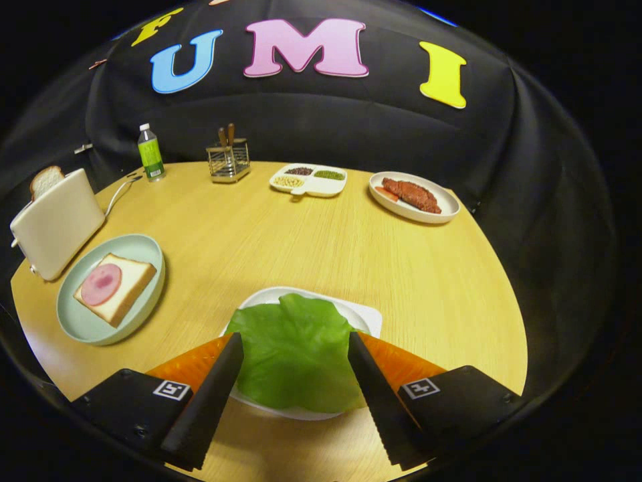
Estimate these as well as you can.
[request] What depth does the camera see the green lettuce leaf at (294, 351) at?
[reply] Depth: 0.146 m.
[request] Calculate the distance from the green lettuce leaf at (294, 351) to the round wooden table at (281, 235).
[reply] Straight line: 0.204 m.
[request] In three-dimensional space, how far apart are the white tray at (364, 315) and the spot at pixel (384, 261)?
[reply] That's roughly 0.108 m.
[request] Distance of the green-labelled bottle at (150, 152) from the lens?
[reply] 0.444 m or so.
